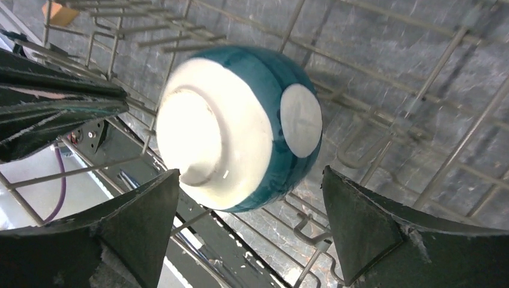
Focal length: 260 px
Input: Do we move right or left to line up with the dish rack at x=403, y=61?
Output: Right
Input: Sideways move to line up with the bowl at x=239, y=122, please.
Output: Left: 0.5 centimetres
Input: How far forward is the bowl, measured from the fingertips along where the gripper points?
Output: 1.1 centimetres
